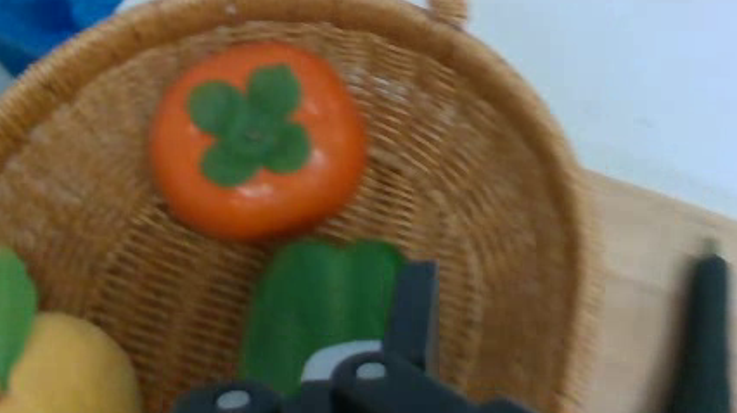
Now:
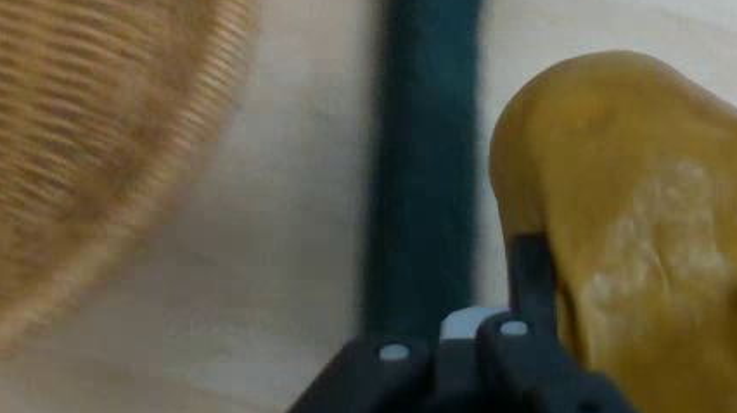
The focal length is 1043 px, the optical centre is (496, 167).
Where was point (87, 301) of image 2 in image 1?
out of view
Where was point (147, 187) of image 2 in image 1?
out of view
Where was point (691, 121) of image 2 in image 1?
out of view
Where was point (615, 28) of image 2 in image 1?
out of view
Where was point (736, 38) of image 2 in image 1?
out of view
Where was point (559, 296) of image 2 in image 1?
out of view
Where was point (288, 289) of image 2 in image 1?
out of view
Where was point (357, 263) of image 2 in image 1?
out of view
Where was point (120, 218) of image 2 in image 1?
out of view
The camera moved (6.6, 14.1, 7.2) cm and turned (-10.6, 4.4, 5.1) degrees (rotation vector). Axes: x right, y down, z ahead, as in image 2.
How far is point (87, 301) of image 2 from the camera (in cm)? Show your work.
In image 1: out of view, so can't triangulate
Estimated depth ≈ 34.9 cm
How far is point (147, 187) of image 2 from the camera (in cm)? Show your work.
In image 1: out of view, so can't triangulate
Estimated depth ≈ 28.4 cm
